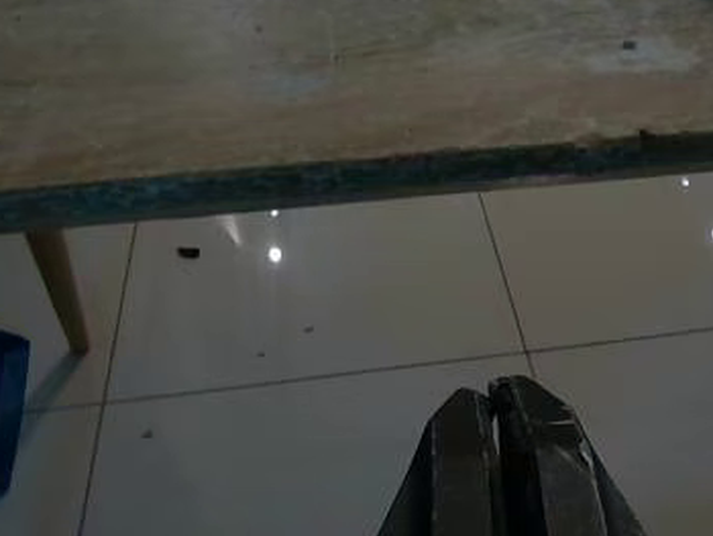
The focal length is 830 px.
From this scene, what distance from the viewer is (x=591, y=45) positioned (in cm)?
23.6

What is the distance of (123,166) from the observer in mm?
212

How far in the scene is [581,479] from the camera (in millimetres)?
77

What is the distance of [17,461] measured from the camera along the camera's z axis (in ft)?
3.528

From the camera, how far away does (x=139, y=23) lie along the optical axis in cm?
27.0

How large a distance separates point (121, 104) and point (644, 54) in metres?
0.145

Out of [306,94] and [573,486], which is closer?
[573,486]

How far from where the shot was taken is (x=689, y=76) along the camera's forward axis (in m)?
0.220

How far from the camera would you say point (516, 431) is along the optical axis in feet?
0.283

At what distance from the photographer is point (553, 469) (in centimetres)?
7.8

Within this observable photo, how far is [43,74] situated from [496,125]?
13.3 centimetres

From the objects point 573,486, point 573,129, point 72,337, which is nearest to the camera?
point 573,486

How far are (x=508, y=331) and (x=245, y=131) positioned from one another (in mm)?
991

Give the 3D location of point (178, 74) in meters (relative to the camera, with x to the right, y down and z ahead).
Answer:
(-0.050, -0.054, 0.243)

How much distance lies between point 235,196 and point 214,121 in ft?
0.082

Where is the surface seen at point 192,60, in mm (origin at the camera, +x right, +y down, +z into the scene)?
(-47, -60, 249)

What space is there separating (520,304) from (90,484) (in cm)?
62.4

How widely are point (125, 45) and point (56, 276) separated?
862 mm

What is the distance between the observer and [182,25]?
0.267m

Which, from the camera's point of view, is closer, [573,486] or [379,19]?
[573,486]

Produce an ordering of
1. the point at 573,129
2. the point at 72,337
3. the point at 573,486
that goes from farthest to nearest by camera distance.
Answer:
1. the point at 72,337
2. the point at 573,129
3. the point at 573,486

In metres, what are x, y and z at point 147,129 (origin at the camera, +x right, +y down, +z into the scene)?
(-0.053, -0.036, 0.223)
